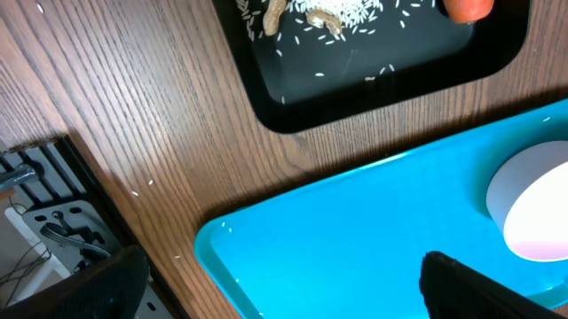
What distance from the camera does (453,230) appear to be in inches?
12.57

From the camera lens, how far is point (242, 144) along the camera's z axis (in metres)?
0.26

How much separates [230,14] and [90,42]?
0.11 metres

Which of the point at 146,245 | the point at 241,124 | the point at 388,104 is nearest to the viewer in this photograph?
the point at 388,104

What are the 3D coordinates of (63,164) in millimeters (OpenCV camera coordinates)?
(-192, 3, 247)

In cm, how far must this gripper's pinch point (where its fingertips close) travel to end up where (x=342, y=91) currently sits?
17.5

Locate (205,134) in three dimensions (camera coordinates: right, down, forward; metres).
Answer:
(-0.071, -0.024, 0.258)

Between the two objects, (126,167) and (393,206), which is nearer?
(126,167)

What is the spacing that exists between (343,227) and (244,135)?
147 mm

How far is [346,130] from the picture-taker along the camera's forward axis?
0.855ft

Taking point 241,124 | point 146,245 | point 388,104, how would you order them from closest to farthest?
1. point 388,104
2. point 241,124
3. point 146,245

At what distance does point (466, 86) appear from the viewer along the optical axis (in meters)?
0.24

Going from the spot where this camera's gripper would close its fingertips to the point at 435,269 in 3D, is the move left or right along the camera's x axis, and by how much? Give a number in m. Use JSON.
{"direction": "right", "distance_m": 0.047}

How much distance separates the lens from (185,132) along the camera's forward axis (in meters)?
0.26

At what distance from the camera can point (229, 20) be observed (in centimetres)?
20.1

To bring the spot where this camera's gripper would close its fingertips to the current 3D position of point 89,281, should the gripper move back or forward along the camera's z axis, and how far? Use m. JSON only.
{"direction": "back", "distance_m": 0.027}

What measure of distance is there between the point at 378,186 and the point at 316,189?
0.205ft

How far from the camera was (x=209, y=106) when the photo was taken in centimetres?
24.6

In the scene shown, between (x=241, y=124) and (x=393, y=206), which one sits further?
(x=393, y=206)

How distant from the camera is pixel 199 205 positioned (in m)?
0.29

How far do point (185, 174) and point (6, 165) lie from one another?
14.5 centimetres

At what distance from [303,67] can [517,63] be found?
0.584 feet

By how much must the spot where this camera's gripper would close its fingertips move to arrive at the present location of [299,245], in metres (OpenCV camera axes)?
(0.017, 0.062, 0.228)

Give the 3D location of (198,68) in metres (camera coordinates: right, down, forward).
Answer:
(-0.070, -0.074, 0.231)

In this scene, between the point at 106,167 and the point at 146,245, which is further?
the point at 146,245

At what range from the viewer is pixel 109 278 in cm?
7.5

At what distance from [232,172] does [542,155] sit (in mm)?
273
